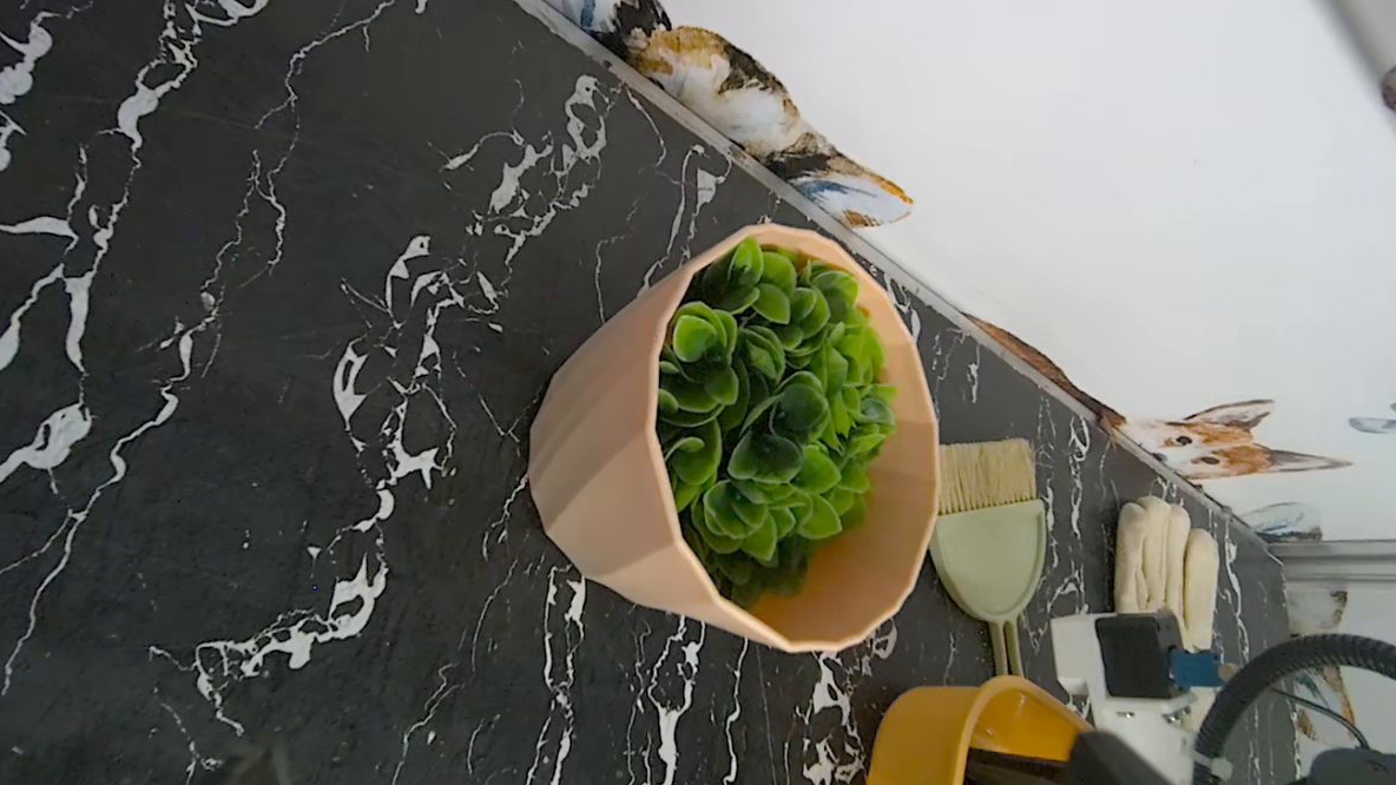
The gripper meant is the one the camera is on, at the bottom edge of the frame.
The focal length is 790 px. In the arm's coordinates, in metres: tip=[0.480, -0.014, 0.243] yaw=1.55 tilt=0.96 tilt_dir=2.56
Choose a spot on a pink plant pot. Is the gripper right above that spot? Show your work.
Pink plant pot: at (596, 456)
Where the gripper would land: (282, 661)
Error right in the image ~ 0.071 m
Error up in the image ~ 0.060 m
Image right, in the arm's axes = (cos(yaw), sin(yaw)) = (cos(1.55), sin(1.55)) = (0.021, 1.000)
Image up, in the arm's axes = (-sin(yaw), cos(yaw)) = (-1.000, 0.021)
Move = error right * image right + error up * image up = 0.071 * (0.021, 1.000) + 0.060 * (-1.000, 0.021) = (-0.059, 0.072) m
New position = tip + move = (0.480, -0.014) + (-0.059, 0.072) = (0.421, 0.058) m
Length of the move = sqrt((-0.059)**2 + 0.072**2) = 0.093 m
Lined up (within 0.02 m)? 0.093 >= 0.02, so no
